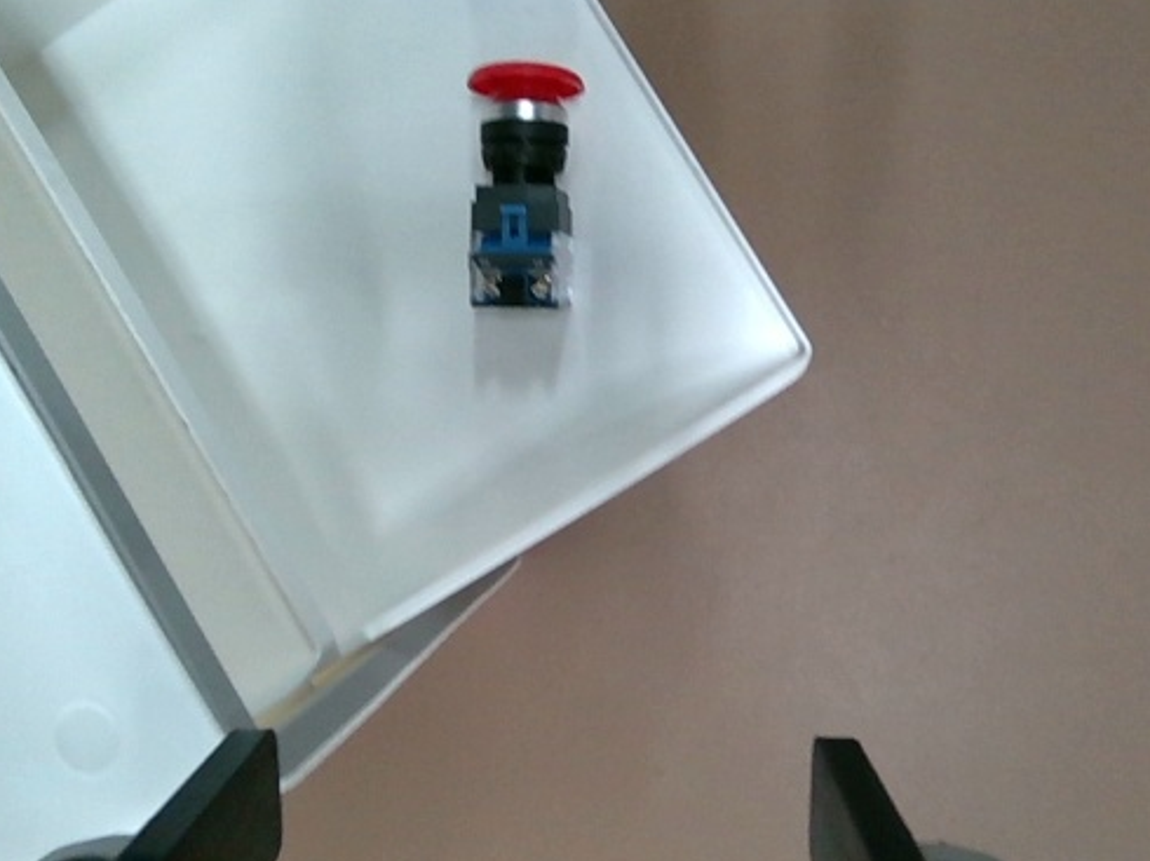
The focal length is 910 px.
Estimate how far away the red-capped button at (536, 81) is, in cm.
29.8
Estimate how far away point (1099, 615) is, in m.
0.446
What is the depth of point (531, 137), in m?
0.292
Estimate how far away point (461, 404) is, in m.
0.334
